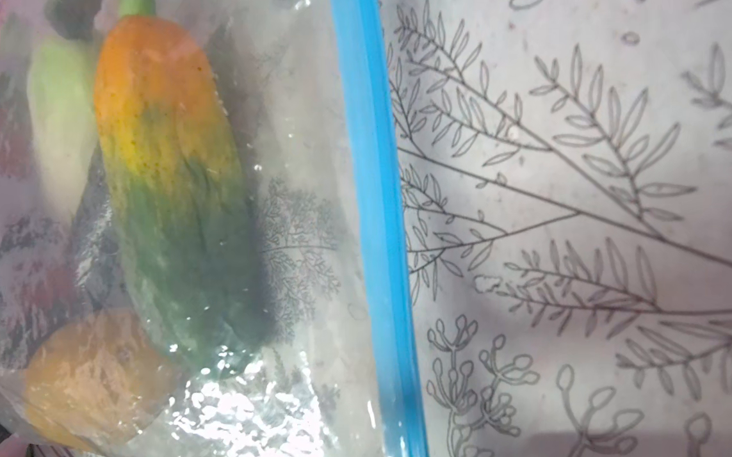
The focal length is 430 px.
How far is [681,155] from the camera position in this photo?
74mm

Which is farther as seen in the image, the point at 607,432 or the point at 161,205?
the point at 161,205

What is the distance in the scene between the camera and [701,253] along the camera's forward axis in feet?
0.234

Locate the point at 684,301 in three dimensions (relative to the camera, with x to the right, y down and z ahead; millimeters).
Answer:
(57, 12, 73)

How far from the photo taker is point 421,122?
0.379 ft

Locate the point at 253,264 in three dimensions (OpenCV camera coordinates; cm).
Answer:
(-3.8, 1.2, 14.8)

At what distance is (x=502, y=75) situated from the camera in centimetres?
9.8

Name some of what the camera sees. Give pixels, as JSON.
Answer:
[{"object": "zipper", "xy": [373, 186]}]

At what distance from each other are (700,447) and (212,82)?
0.520 feet

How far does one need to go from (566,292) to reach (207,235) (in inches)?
4.33

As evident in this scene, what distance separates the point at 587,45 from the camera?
85 mm

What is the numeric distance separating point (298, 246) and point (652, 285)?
10.1 cm

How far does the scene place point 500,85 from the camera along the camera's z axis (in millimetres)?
99

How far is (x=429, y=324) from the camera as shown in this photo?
0.114 metres

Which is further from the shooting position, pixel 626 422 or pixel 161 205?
pixel 161 205

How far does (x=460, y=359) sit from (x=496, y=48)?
0.070 meters

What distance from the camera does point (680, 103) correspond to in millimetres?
74

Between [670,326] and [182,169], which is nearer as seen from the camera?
[670,326]
